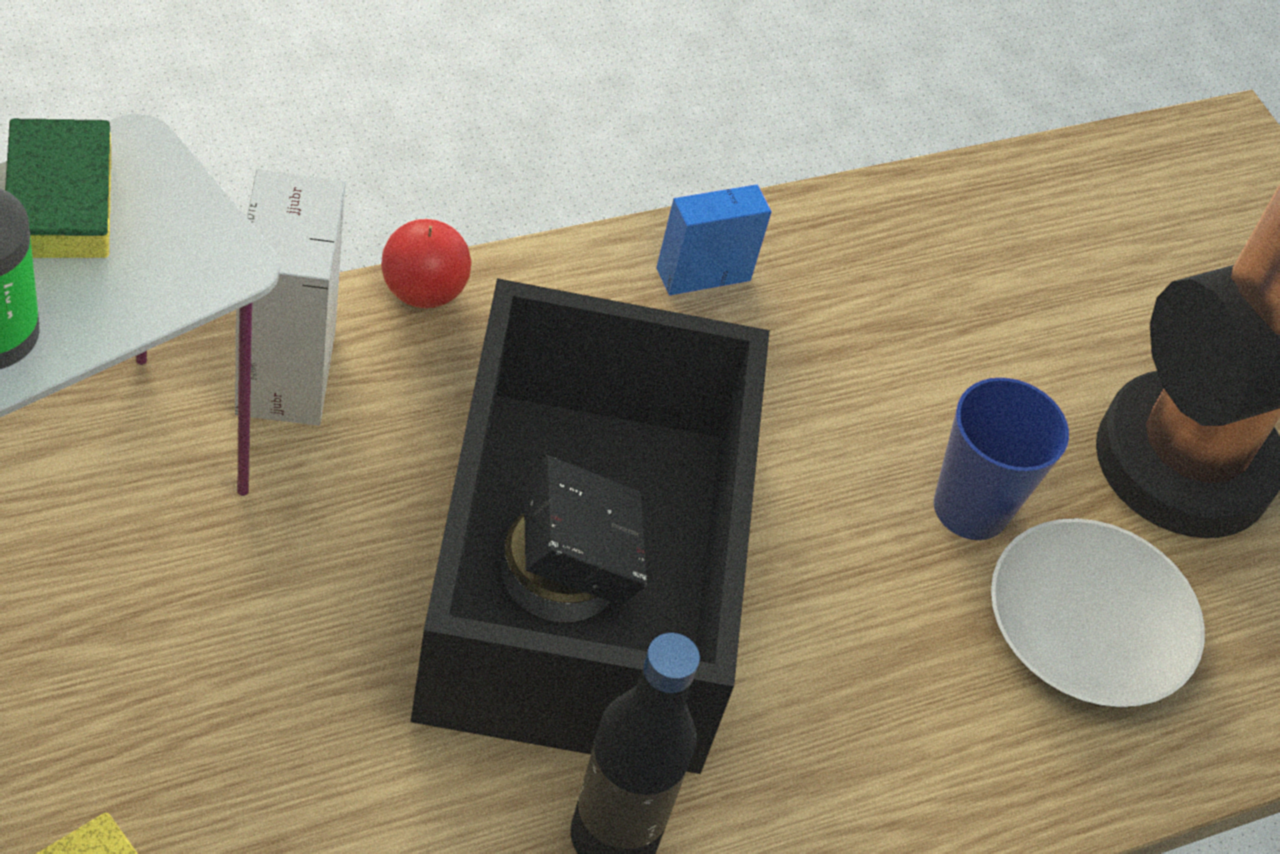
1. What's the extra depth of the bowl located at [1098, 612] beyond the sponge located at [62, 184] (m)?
0.26 m.
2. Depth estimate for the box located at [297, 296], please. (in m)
1.45 m.
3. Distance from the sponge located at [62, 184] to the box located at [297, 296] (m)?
0.19 m.
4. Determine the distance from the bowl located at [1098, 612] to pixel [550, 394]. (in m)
0.44 m.
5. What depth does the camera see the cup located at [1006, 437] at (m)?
1.59 m.
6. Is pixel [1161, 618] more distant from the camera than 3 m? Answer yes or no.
No.
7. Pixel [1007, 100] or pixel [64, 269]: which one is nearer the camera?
Pixel [64, 269].
